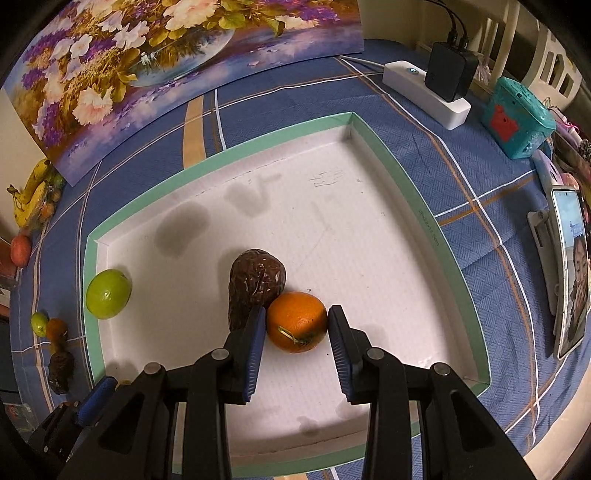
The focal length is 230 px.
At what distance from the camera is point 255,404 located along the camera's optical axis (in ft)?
0.418

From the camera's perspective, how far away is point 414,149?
0.566 feet

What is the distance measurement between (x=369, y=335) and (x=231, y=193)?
0.502 feet

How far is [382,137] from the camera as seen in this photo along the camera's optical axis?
181 mm

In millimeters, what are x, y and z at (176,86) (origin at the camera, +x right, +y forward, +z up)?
(-173, 230, 244)

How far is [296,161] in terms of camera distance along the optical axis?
18.3cm

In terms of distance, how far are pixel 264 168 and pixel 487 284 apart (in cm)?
21.0

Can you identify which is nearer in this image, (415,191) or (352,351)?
(352,351)

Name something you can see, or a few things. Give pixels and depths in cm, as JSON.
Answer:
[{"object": "dark wrinkled fruit", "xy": [257, 286], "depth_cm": 12.7}, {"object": "orange", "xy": [297, 321], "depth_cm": 11.0}]

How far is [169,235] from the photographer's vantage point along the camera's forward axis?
0.179 m

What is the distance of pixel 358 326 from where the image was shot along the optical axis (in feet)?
0.447

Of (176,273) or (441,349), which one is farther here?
(176,273)

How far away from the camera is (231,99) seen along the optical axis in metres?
0.233

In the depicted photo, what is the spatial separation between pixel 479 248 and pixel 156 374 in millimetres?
219

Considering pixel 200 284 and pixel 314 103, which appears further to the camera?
pixel 314 103

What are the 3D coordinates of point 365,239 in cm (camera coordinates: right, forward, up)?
(5.0, 15.4, 1.0)

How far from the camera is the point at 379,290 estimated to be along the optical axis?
0.141m

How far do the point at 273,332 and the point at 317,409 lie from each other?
0.065 metres
